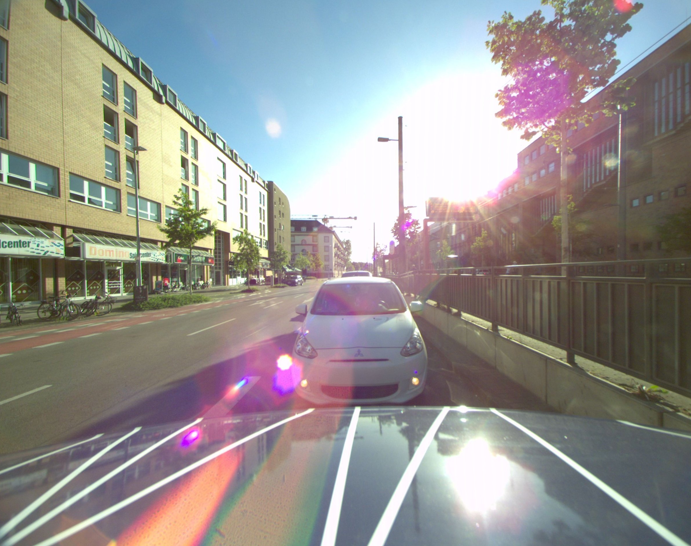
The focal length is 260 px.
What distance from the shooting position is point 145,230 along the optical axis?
22.3 meters

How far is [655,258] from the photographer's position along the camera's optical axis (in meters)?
22.5

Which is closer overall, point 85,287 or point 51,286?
point 51,286

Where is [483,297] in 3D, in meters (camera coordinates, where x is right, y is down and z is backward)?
(2.23, 0.39, -4.08)

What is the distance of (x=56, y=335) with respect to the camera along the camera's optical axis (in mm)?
9051

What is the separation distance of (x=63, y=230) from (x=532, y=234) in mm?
53832

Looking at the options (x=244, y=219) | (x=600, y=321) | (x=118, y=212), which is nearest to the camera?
(x=600, y=321)

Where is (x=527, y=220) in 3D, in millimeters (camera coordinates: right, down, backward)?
(30064, -8532, -41729)

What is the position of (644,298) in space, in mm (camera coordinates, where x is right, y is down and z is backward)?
(12462, 1059, -10259)

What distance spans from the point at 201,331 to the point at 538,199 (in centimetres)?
4904

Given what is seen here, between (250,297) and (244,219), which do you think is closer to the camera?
(250,297)

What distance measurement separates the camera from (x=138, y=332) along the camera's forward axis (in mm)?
8920

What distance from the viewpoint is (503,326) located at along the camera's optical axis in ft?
11.5

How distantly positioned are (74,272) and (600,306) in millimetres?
25117

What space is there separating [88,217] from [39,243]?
365cm

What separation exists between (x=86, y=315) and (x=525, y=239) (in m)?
51.1

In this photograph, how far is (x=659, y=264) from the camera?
22249 mm

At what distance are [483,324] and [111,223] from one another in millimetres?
24503

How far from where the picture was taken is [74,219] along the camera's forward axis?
1705cm

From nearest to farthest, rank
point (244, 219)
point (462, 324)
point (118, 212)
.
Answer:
point (462, 324) → point (118, 212) → point (244, 219)

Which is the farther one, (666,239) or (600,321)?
(666,239)

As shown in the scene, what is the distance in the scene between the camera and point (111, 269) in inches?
801

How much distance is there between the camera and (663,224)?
71.6 feet
